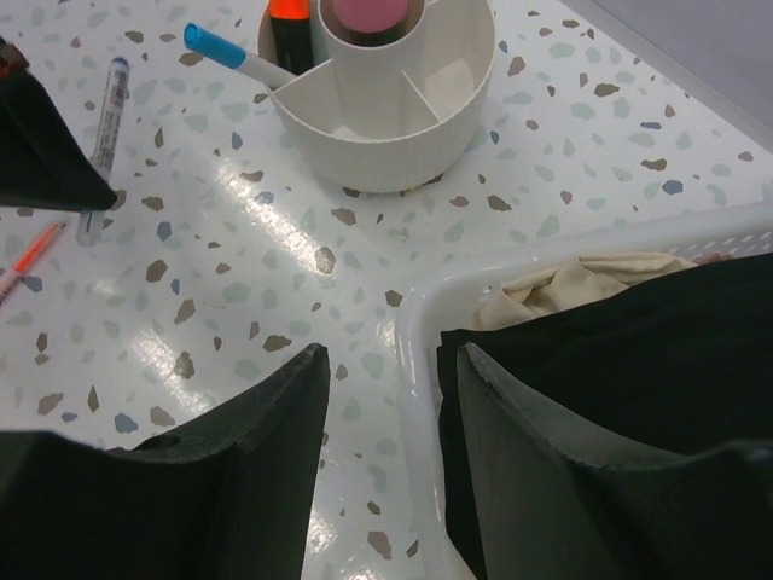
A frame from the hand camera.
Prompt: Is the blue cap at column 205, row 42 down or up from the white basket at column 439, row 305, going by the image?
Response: up

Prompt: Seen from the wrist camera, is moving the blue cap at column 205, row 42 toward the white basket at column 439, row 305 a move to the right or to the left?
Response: right

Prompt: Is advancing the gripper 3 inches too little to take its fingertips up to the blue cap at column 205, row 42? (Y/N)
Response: Y

